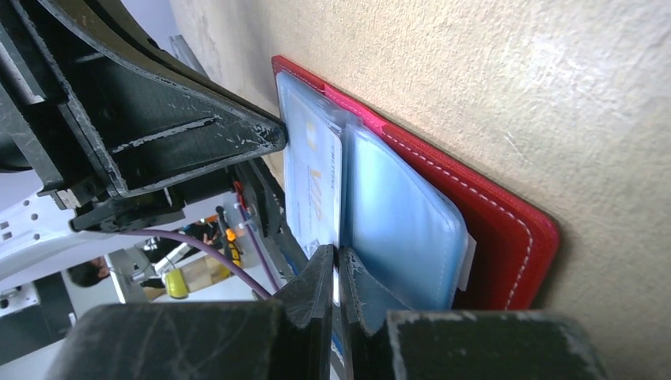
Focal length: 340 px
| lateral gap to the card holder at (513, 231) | Right 40 mm |
